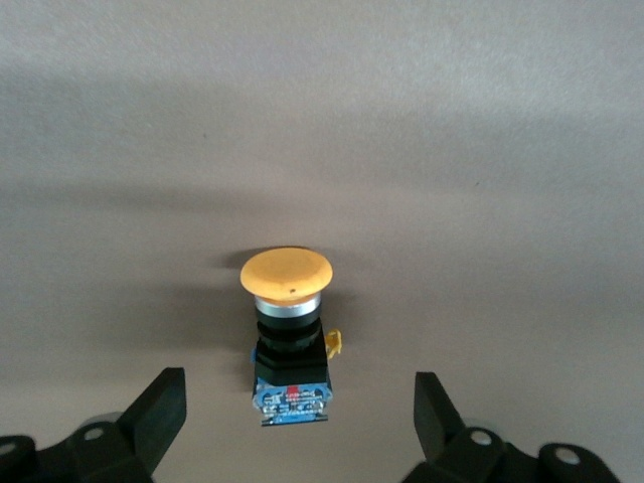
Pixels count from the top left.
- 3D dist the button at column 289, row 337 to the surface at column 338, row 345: 25 mm
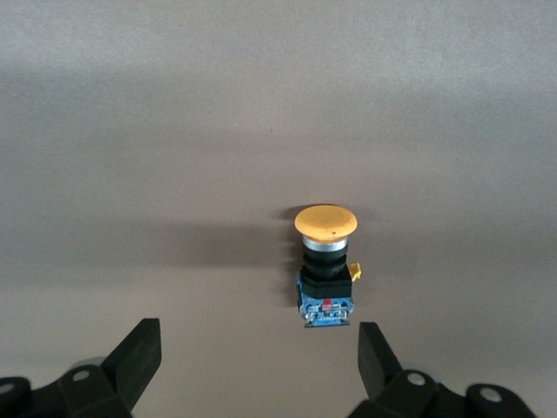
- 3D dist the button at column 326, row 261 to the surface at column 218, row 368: 146 mm
